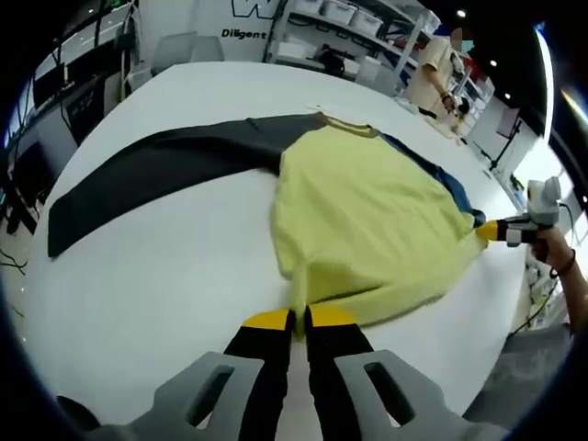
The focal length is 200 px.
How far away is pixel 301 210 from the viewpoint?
17.7cm

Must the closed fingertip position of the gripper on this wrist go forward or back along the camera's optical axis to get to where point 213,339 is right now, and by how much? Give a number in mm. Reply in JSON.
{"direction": "back", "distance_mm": 27}

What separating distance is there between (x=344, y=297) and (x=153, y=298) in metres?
0.14

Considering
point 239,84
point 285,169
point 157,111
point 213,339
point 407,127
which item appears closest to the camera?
point 213,339

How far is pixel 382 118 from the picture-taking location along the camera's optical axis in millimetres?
476

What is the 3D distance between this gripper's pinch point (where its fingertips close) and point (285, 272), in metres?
0.02

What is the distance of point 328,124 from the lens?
0.31 m

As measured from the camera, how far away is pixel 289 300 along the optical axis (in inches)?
4.97

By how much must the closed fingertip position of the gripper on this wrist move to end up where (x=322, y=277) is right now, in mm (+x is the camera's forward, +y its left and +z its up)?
(7, -19, 11)

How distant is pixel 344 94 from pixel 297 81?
16.7 centimetres

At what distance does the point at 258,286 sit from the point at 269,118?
256 mm

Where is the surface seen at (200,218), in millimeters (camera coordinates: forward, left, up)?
(148, 81, 2)

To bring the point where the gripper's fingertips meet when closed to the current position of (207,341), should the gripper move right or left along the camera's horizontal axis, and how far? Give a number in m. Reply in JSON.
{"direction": "left", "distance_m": 0.055}

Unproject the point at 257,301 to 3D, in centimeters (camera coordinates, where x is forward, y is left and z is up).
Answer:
(12.1, 2.7, -5.5)

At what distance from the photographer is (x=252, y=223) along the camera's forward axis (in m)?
0.16

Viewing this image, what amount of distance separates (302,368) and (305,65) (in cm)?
220.6

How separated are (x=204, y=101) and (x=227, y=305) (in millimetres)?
354

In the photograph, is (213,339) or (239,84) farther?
(239,84)

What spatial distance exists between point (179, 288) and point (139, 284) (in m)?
0.04

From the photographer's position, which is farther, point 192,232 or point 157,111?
point 157,111

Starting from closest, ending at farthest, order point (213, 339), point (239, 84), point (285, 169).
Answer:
point (213, 339), point (285, 169), point (239, 84)

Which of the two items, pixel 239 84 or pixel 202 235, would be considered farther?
pixel 239 84

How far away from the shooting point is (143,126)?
0.21 meters

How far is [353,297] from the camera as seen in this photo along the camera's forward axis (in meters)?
0.13

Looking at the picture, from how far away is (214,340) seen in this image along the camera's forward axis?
97 millimetres

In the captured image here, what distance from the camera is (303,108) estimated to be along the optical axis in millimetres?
346

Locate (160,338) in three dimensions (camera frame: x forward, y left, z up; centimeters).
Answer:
(8.5, 8.9, -7.7)
